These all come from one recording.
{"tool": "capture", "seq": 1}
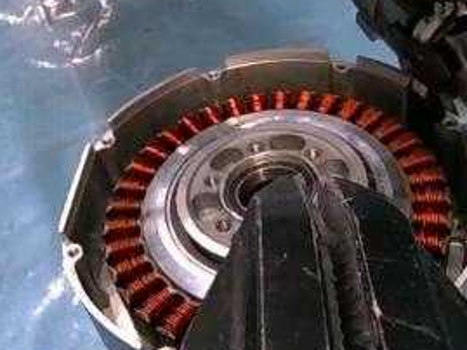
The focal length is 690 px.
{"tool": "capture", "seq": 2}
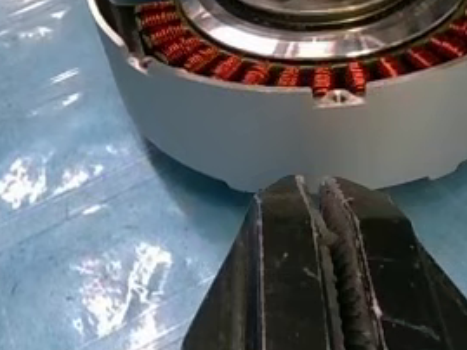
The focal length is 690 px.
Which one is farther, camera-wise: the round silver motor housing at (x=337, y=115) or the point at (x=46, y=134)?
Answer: Probably the point at (x=46, y=134).
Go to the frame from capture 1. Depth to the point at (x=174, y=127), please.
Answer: That's 0.17 metres.
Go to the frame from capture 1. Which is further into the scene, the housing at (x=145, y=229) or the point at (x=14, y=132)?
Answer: Probably the point at (x=14, y=132).
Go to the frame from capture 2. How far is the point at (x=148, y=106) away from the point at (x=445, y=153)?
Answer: Around 0.05 metres.
